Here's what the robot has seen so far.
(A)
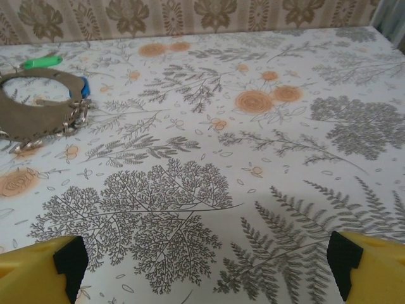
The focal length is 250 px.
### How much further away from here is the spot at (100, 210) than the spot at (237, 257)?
2.7cm

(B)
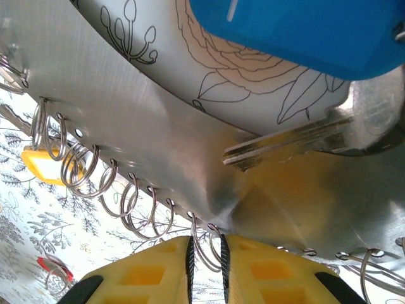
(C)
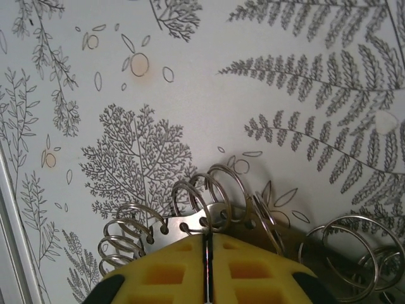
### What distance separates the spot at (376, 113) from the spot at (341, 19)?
3.0cm

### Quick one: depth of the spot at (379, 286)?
8.1cm

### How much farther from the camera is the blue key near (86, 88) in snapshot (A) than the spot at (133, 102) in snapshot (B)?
21.8cm

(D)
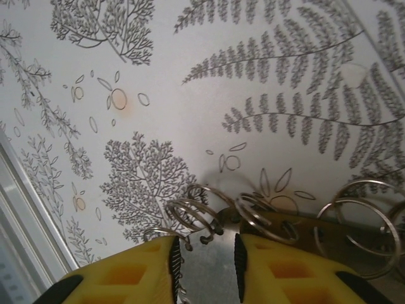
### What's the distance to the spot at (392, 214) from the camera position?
7.3cm

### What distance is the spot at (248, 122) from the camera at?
8.6cm

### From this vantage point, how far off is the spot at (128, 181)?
12.0cm

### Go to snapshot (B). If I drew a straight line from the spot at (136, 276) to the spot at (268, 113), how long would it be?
6.0cm

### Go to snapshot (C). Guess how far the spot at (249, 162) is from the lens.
9.1cm

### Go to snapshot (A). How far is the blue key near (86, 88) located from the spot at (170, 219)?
20.7cm

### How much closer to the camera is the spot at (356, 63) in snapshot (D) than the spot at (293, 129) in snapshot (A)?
17.6cm

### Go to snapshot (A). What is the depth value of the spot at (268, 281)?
15.8cm

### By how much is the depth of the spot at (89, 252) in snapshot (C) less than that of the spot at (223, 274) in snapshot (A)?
3.3cm

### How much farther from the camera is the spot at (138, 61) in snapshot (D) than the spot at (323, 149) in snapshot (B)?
3.3cm

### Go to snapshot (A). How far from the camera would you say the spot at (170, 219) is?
18.8cm

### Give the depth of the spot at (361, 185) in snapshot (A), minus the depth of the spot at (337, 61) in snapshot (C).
12.4cm

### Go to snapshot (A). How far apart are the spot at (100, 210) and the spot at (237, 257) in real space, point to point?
11.2cm

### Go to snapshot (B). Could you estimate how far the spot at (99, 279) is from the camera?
6.2cm

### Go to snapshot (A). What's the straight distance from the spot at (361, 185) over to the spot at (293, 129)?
7.7cm

